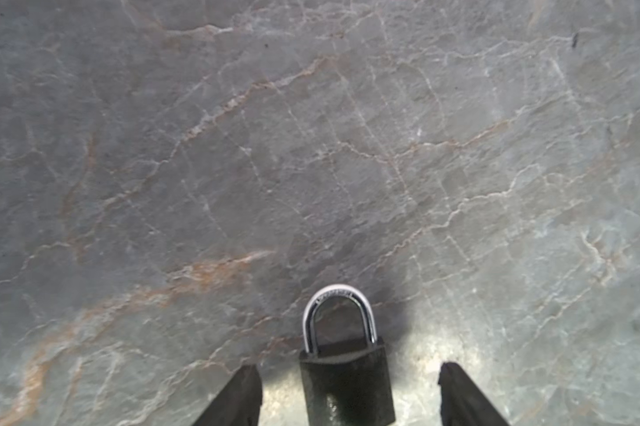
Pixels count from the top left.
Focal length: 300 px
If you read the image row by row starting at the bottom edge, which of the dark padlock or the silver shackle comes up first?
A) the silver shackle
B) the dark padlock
B
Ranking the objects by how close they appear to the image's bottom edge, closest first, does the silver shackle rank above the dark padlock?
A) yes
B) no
B
